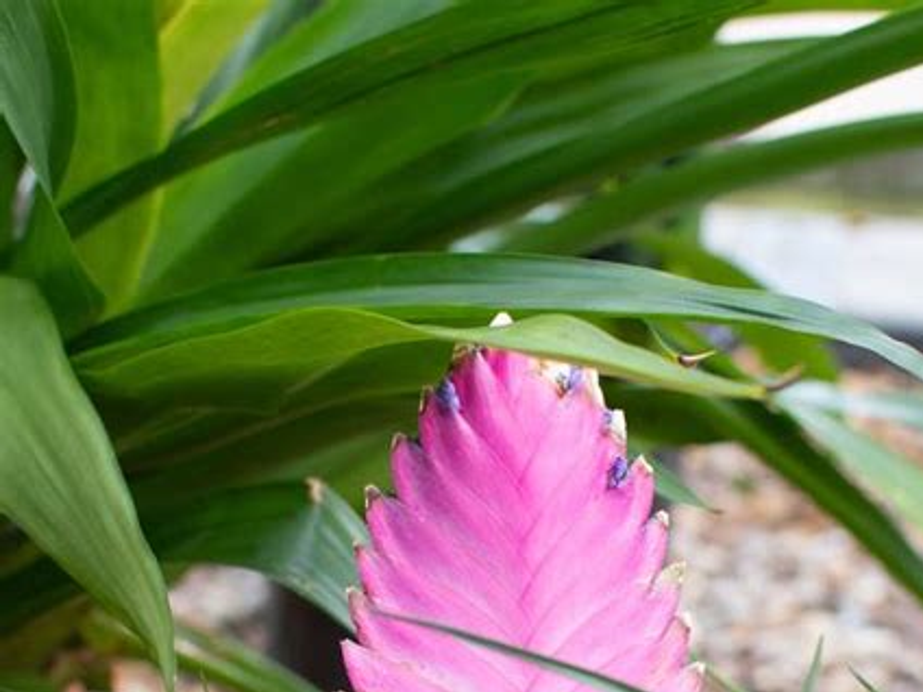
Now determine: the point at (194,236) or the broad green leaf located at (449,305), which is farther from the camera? The point at (194,236)
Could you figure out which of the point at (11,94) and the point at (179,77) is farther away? The point at (179,77)
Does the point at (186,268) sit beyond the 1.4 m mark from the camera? No
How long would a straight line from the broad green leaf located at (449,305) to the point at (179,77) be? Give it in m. 0.200 m
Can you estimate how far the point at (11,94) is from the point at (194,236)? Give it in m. 0.143 m
